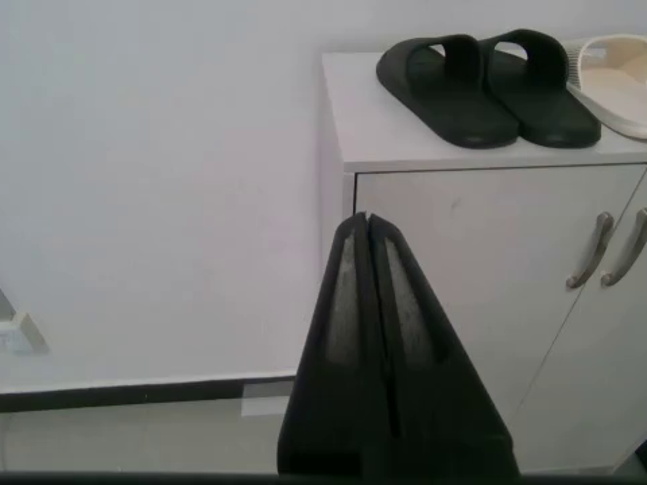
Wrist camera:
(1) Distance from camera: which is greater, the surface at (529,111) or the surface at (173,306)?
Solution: The surface at (173,306)
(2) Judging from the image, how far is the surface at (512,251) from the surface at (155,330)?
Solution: 24.3 inches
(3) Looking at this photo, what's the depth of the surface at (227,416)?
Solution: 34.1 inches
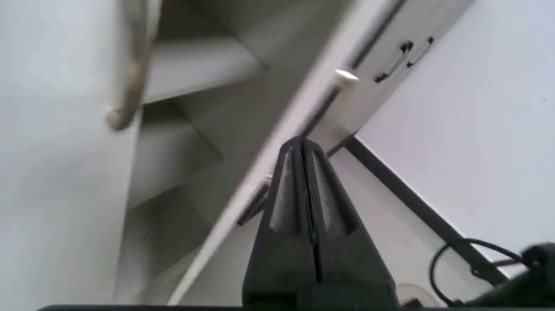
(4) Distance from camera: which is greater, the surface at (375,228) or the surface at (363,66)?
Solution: The surface at (375,228)
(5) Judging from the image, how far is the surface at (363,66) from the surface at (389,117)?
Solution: 27.6 inches
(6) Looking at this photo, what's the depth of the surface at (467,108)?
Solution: 40.8 inches
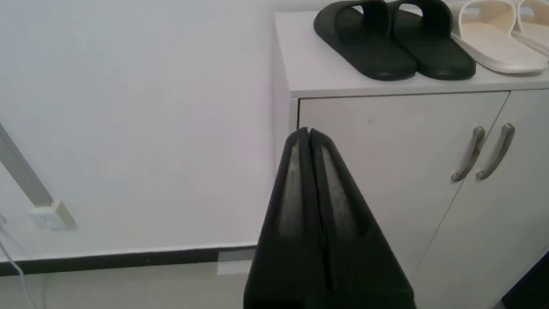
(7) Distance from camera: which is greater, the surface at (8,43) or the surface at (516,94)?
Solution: The surface at (8,43)
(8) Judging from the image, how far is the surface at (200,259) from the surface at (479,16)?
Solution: 32.5 inches
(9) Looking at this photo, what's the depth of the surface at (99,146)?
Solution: 24.8 inches
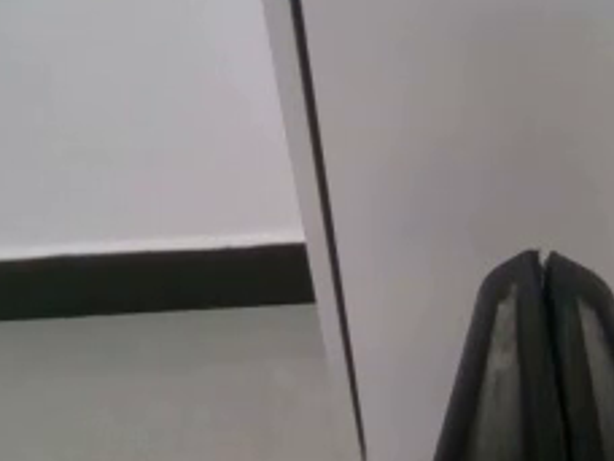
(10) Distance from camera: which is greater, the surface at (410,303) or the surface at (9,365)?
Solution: The surface at (9,365)
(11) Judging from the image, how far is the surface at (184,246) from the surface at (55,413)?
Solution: 6.0 inches
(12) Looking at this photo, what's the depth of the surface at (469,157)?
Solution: 12.4 inches
